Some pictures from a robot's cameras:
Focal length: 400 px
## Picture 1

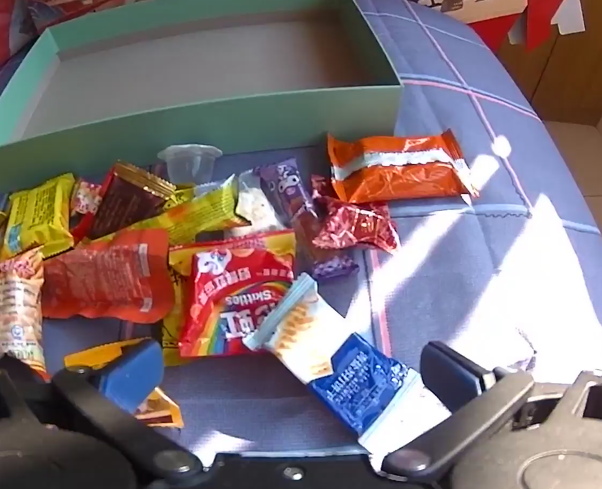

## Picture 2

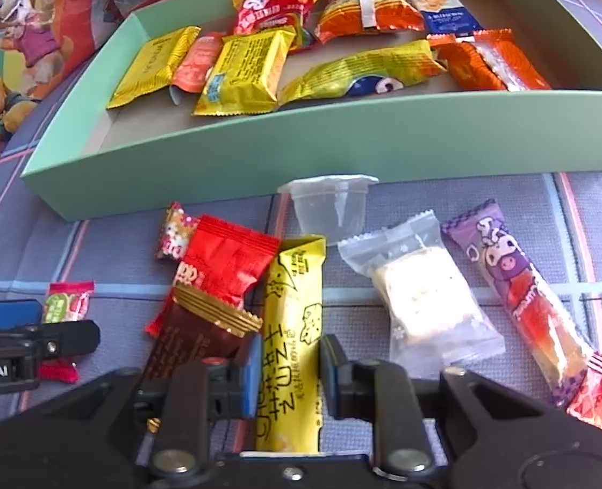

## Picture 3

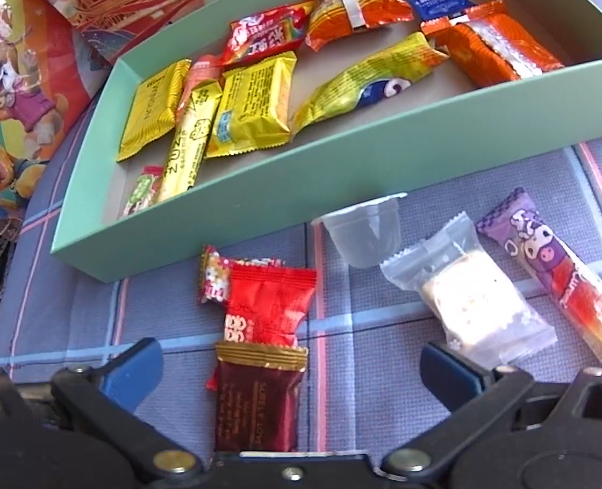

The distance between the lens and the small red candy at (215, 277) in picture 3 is 221 mm.
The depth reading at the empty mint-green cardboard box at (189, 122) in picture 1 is 284 mm.
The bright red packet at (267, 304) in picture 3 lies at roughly 195 mm from the camera.
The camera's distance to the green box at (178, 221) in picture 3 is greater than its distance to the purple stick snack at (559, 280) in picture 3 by 74 mm.
